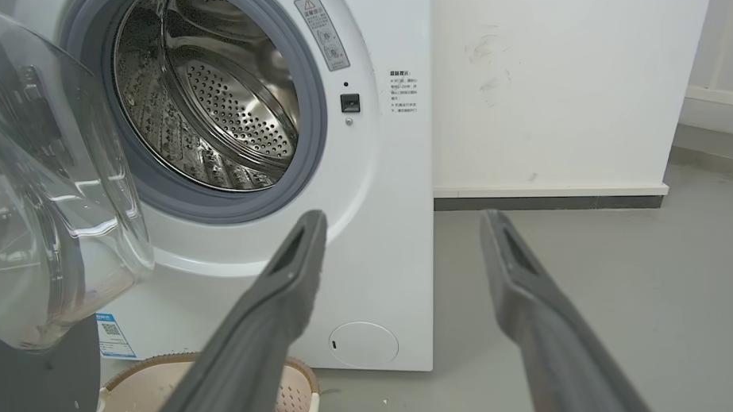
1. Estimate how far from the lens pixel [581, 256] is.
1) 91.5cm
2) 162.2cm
1
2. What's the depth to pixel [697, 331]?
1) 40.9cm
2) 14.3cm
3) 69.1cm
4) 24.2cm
3
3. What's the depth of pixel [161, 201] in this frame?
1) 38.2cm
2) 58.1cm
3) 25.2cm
2
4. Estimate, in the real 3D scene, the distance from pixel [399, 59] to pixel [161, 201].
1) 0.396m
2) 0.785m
1
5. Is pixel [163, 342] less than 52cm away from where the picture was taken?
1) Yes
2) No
2
